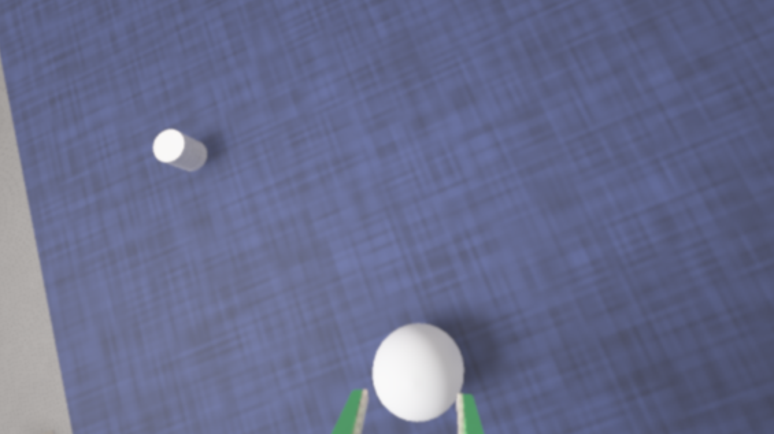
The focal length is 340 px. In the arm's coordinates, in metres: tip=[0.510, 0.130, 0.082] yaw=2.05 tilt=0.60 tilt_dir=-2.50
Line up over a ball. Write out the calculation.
Ball: at (418, 371)
Spot straight below the gripper: (429, 359)
Gap right in the image ≈ -0.005 m
Gap up in the image ≈ -0.004 m
Image right, in the arm's axes = (cos(yaw), sin(yaw)) = (cos(2.05), sin(2.05)) = (-0.461, 0.887)
Image up, in the arm's axes = (-sin(yaw), cos(yaw)) = (-0.887, -0.461)
Move = gap right × image right + gap up × image up = -0.005 × (-0.461, 0.887) + (-0.004) × (-0.887, -0.461) = (0.006, -0.003) m
Target = tip + move = (0.510, 0.130) + (0.006, -0.003) = (0.516, 0.127) m
Length of the move = √(0.006² + (-0.003)²) = 0.007 m
Lined up before the move (within 0.02 m)? 0.007 < 0.02, so yes
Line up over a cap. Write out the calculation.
Cap: at (180, 151)
Spot straight below the gripper: (429, 359)
Gap right in the image ≈ -0.152 m
Gap up in the image ≈ 0.102 m
Image right, in the arm's axes = (cos(yaw), sin(yaw)) = (cos(2.05), sin(2.05)) = (-0.461, 0.887)
Image up, in the arm's axes = (-sin(yaw), cos(yaw)) = (-0.887, -0.461)
Move = gap right × image right + gap up × image up = -0.152 × (-0.461, 0.887) + 0.102 × (-0.887, -0.461) = (-0.020, -0.182) m
Target = tip + move = (0.510, 0.130) + (-0.020, -0.182) = (0.490, -0.052) m
Length of the move = √((-0.020)² + (-0.182)²) = 0.183 m
Lined up before the move (within 0.02 m)? 0.183 ≥ 0.02, so no
